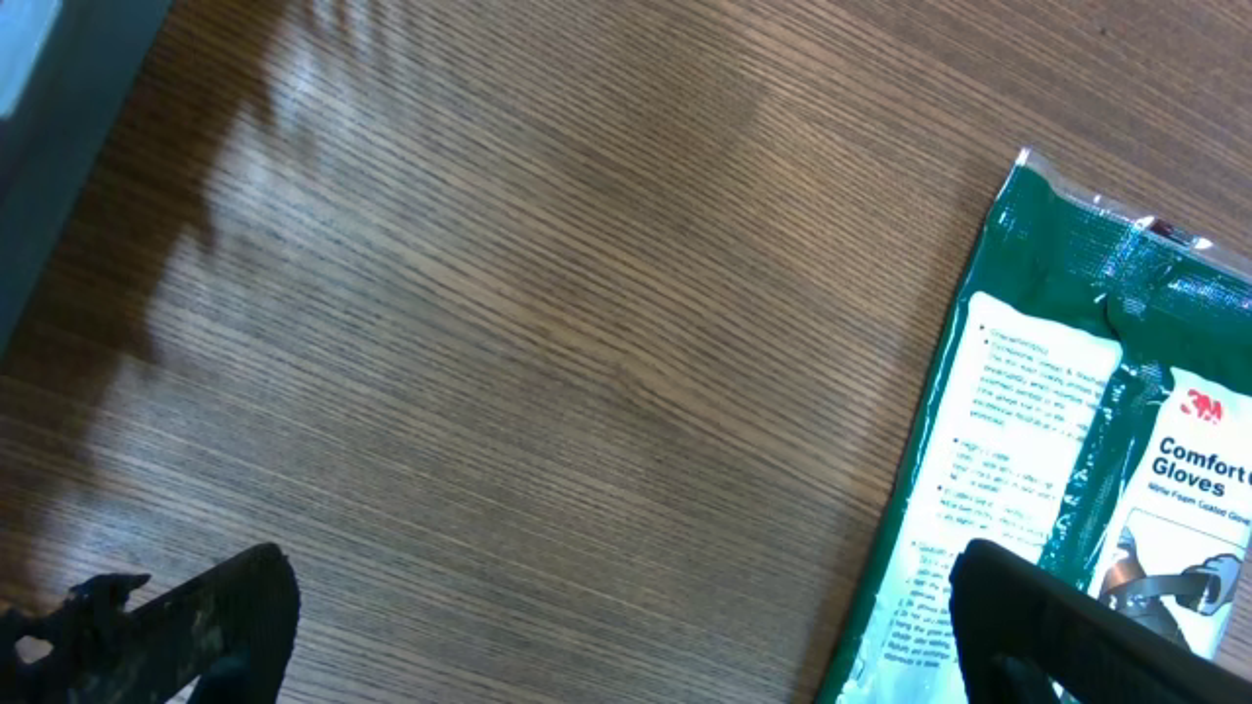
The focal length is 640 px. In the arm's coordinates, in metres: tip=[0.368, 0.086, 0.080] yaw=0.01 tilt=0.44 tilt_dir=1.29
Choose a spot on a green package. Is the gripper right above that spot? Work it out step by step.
Green package: pixel (1076, 460)
Going straight down, the gripper lands at: (580, 454)
Offset right in the image: about 0.159 m
Offset up in the image: about -0.003 m
Image right, in the arm's axes = (cos(yaw), sin(yaw)) = (cos(0.01), sin(0.01)) = (1.000, 0.010)
Image up, in the arm's axes = (-sin(yaw), cos(yaw)) = (-0.010, 1.000)
Move = offset right * image right + offset up * image up = 0.159 * (1.000, 0.010) + (-0.003) * (-0.010, 1.000) = (0.159, -0.001) m
Target = tip + move = (0.368, 0.086) + (0.159, -0.001) = (0.527, 0.085) m
Distance to move = sqrt(0.159^2 + (-0.001)^2) = 0.159 m
Lined up (within 0.02 m)? 0.159 >= 0.02, so no
